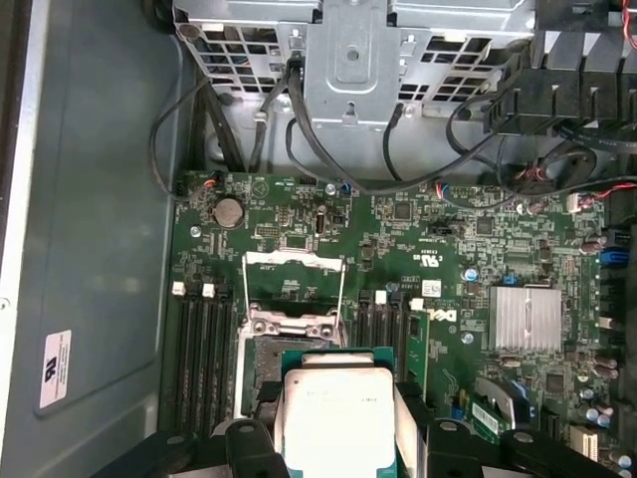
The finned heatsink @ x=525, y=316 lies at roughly 26.2cm from the camera.
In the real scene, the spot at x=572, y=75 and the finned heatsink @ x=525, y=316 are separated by 14.8cm, point to point.
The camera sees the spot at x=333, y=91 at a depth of 20.3cm.
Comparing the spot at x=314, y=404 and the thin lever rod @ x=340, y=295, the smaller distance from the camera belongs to the spot at x=314, y=404.
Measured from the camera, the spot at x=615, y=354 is 26.5cm away.
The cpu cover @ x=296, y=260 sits 27.9cm from the camera.
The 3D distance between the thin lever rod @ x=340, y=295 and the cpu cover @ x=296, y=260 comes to 4.0cm.
